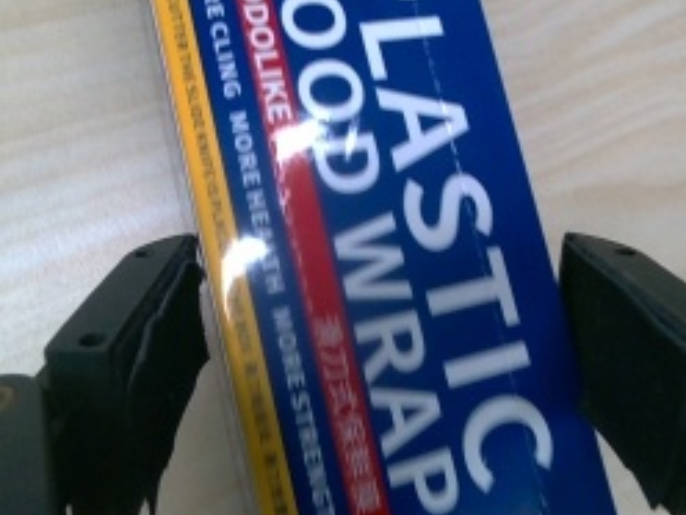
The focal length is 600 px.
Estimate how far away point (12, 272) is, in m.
0.126
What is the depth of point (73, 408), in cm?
6.9
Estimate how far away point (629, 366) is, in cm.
7.8
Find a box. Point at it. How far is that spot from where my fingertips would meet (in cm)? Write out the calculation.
Where the fingertips would meet: at (372, 278), depth ≈ 11.4 cm
Box: at (424, 461), depth ≈ 8.3 cm
Ahead = object depth − fingertip depth = 8.3 − 11.4 = -3.1 cm
Right of the fingertips ≈ 0.5 cm
Down from the fingertips ≈ 2.3 cm
Straight-line distance = √(ahead² + right² + down²) = √((-3.1)² + 0.5² + 2.3²) = 3.9 cm
